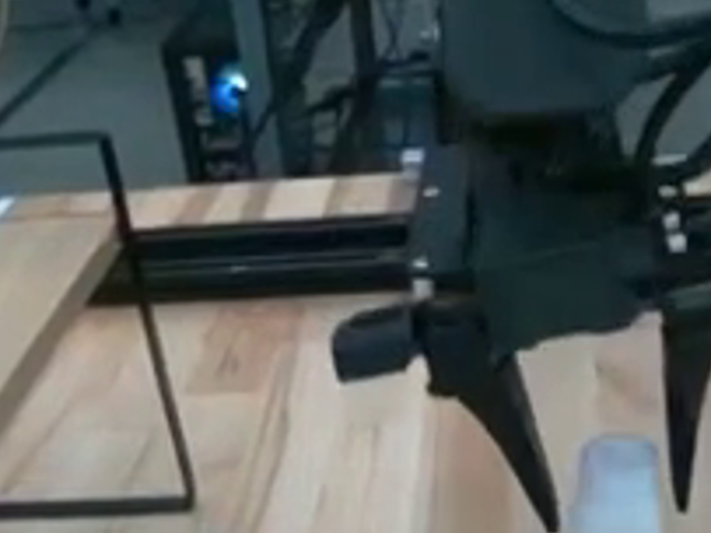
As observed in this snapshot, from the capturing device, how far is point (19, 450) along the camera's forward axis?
23.03 inches

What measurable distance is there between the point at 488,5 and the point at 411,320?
13.5 centimetres

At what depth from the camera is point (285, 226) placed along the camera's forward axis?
762mm

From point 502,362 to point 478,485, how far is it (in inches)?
4.79

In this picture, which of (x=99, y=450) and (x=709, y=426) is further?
(x=99, y=450)

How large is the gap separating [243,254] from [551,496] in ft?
1.14

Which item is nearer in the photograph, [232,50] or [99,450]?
[99,450]

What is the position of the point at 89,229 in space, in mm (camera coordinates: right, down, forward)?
(-104, -13, 452)

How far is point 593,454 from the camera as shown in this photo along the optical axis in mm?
427

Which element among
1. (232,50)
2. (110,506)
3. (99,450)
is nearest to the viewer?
(110,506)

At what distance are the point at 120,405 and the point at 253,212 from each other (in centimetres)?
25.2

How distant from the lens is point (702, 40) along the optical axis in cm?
32.5

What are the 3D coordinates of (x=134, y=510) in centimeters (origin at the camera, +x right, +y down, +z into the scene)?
(-10.4, 11.5, 52.7)

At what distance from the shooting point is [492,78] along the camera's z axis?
330 mm

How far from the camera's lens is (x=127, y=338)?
0.68 meters

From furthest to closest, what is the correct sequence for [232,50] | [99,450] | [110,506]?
[232,50] > [99,450] > [110,506]

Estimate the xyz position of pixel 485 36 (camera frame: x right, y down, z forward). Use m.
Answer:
(0.037, -0.064, 0.330)

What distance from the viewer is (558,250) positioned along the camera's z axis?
366 mm

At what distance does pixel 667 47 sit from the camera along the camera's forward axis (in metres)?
0.33

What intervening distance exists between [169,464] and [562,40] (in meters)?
0.32

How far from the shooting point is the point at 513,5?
0.33 metres

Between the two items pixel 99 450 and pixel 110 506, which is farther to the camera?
pixel 99 450

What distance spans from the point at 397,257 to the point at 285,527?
0.24m
